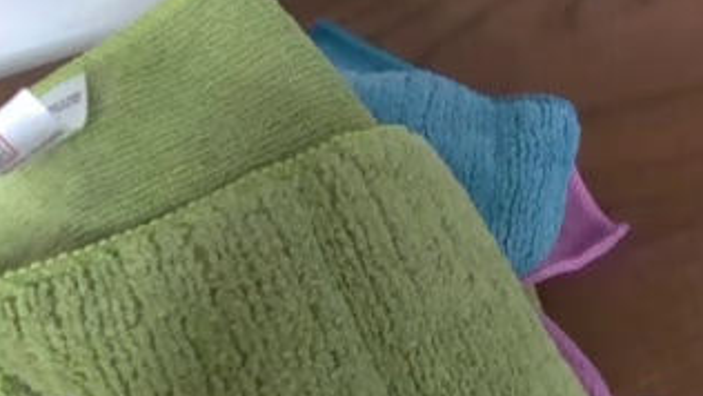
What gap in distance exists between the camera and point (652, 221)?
0.279 metres

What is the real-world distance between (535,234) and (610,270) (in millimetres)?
79

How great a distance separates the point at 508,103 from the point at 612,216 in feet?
0.282

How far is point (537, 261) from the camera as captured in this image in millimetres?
210

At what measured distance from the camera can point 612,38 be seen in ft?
1.010

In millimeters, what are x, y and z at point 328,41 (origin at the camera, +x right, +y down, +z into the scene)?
(-9, -62, 283)

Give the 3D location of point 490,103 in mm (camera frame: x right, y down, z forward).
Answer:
(43, -29, 221)

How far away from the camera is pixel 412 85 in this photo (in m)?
0.209

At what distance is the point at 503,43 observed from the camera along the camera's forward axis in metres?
0.307

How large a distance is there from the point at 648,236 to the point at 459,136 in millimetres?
114

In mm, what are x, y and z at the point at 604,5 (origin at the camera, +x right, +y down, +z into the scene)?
(110, -84, 314)

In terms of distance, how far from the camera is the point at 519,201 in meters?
0.207

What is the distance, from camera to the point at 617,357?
261mm

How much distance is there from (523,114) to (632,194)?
0.090 meters

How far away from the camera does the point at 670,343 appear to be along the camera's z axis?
262 mm

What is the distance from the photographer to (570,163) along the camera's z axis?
224 mm
